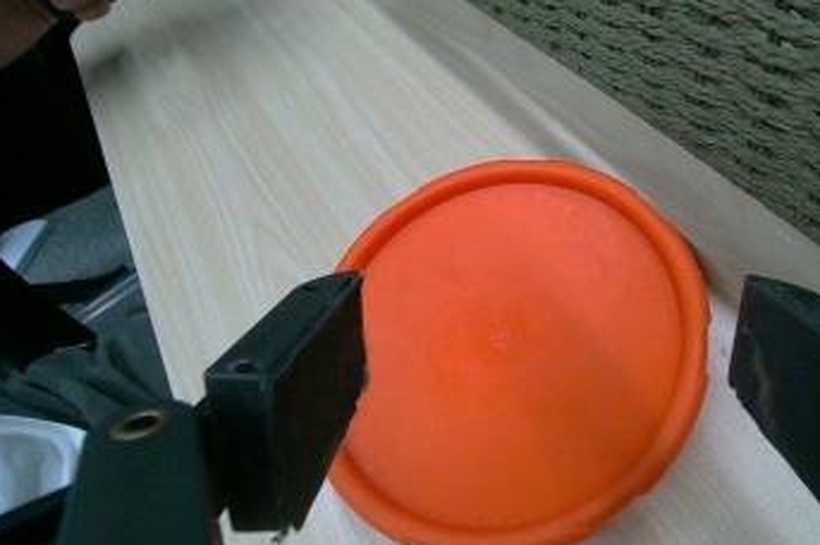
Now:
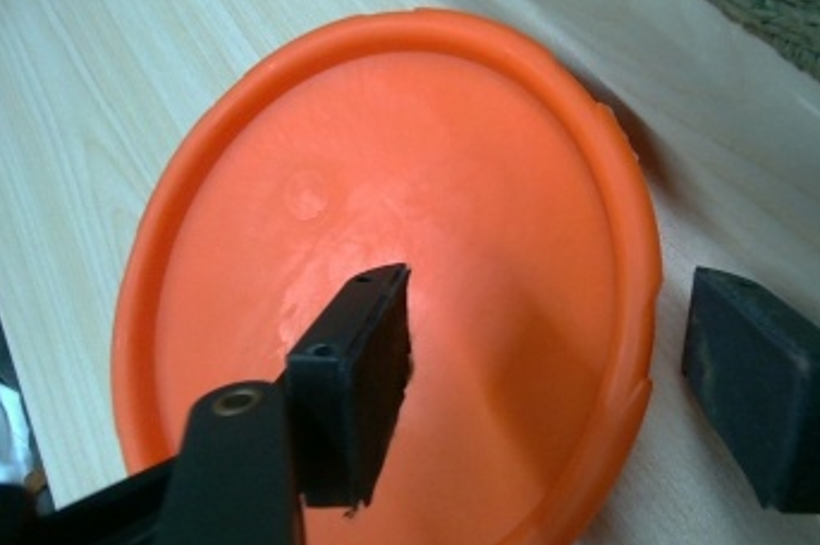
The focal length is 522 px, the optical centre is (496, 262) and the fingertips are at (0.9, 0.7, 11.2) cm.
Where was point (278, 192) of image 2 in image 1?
[426, 269]
